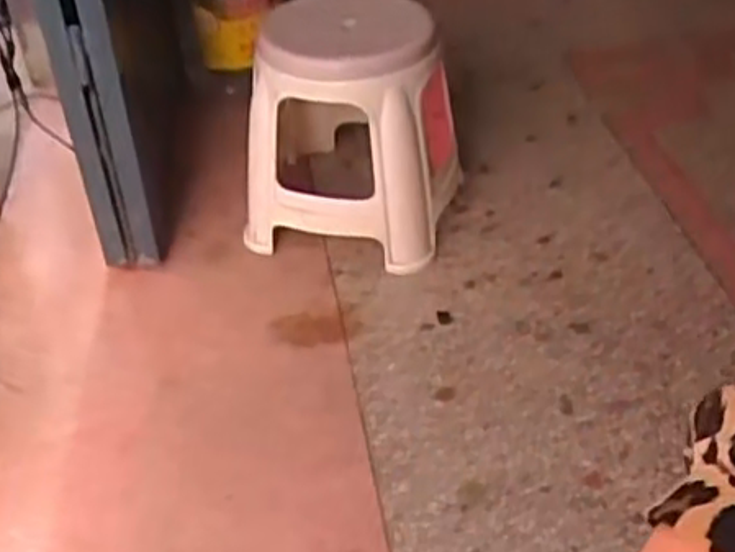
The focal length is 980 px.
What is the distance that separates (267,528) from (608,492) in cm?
39.5

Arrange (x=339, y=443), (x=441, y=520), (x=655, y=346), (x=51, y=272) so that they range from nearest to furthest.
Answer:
(x=441, y=520)
(x=339, y=443)
(x=655, y=346)
(x=51, y=272)

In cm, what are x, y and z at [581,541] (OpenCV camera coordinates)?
(23.7, 29.2, 107.5)

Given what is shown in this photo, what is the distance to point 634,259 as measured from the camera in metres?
1.508

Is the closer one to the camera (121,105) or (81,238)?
(121,105)

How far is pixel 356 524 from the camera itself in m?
1.090

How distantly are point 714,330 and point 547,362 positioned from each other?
0.250 m

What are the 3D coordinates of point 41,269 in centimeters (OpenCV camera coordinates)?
(-51.1, -1.0, 154.6)

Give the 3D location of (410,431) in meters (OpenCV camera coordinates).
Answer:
(0.054, 0.196, 1.233)

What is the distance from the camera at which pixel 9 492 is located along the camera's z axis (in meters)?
1.177

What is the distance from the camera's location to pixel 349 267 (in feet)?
5.011

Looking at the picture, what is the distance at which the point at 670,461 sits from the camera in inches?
45.93

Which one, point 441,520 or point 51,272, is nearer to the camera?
point 441,520

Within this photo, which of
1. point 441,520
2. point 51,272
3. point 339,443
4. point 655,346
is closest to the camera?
point 441,520

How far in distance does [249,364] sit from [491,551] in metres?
0.443

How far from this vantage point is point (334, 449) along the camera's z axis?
1.207 meters

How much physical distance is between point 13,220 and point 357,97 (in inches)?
27.27

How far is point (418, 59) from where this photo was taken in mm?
1433

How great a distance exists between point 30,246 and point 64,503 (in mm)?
590

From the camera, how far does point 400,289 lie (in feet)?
4.878

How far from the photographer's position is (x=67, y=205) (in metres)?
1.674

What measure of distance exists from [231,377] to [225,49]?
96.4 cm

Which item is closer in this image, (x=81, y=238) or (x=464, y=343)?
(x=464, y=343)
